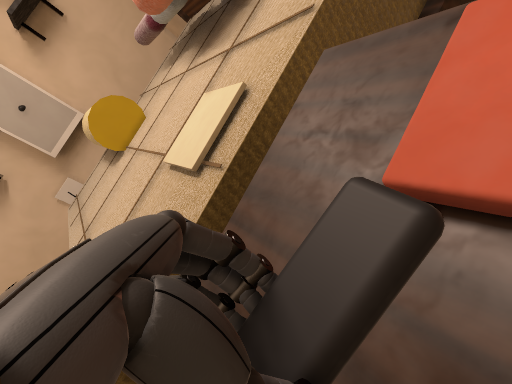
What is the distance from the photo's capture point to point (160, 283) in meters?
0.078

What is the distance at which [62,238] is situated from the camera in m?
3.087

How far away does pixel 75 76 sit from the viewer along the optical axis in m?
2.930

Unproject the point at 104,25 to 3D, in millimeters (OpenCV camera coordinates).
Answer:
(-1487, -1634, 2989)

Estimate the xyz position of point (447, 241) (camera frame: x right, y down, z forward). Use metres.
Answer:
(0.144, 0.037, 0.229)

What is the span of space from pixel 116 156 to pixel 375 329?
1.866m

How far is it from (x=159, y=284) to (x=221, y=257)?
0.066 metres

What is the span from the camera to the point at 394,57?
374mm

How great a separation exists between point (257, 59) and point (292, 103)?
225mm

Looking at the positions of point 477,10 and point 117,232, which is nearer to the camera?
point 117,232

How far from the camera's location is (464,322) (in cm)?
19.8

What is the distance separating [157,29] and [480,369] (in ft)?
6.643

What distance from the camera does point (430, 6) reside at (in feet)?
2.940

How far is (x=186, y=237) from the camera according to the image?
12.3 cm

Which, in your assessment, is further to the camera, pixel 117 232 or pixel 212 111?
pixel 212 111

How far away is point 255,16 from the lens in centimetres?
108.5

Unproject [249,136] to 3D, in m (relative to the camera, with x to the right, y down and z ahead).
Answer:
(-0.014, -0.122, 0.670)

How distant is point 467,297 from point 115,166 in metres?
1.750

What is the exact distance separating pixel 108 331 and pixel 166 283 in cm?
1.8

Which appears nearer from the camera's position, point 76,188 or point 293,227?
point 293,227

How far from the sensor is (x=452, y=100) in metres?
0.249

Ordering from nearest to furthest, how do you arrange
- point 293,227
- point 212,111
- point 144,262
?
point 144,262 → point 293,227 → point 212,111

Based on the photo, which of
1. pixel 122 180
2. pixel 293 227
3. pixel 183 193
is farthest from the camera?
pixel 122 180
